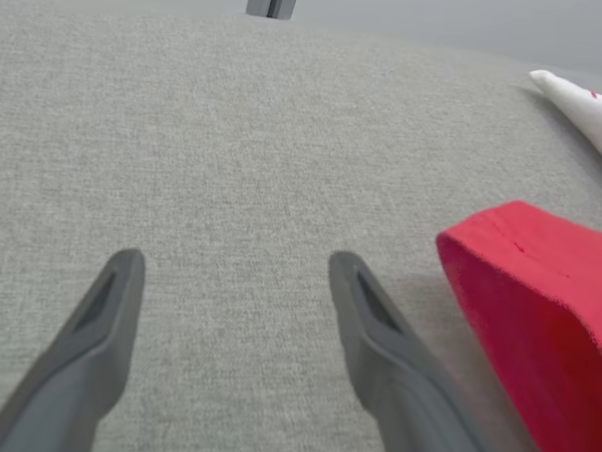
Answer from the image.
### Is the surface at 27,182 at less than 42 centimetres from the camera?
yes

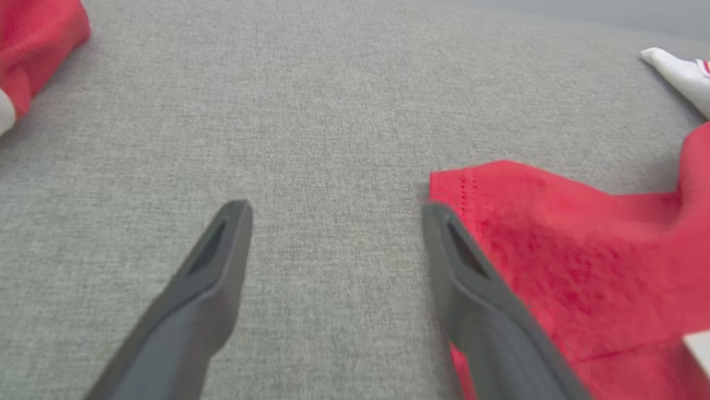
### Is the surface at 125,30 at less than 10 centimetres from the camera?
no

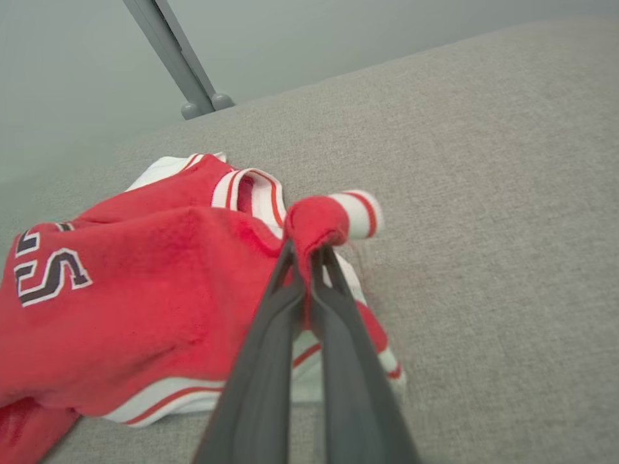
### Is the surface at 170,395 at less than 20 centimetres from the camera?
yes

